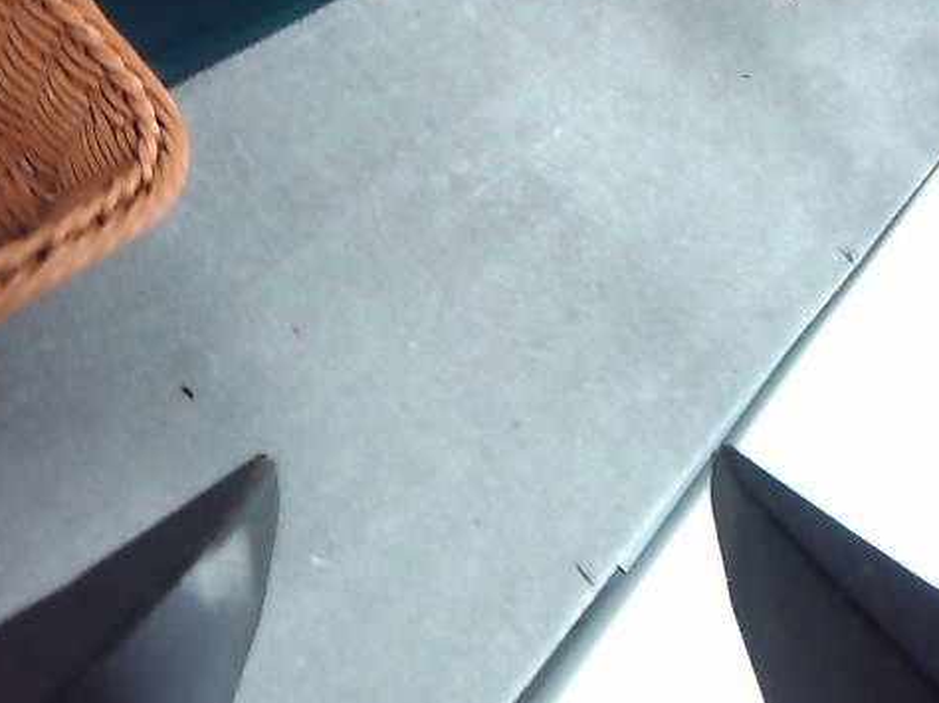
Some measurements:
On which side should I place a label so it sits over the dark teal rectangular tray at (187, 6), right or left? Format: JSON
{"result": "left"}
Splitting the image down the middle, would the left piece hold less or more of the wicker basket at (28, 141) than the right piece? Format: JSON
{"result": "more"}
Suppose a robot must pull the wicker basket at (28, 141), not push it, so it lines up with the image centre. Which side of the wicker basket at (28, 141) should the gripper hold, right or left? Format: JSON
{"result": "right"}
